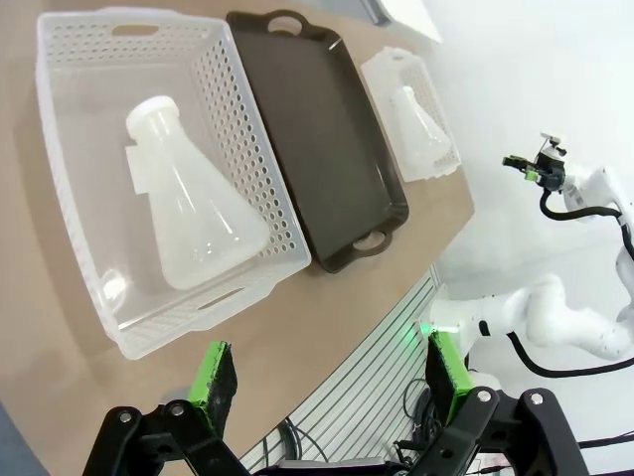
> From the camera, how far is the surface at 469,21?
126.3 cm
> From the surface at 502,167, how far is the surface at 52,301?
161.3 cm
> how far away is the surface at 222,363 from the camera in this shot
12.5 cm
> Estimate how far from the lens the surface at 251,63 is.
46.1 cm
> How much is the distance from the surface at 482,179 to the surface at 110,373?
159.2 cm
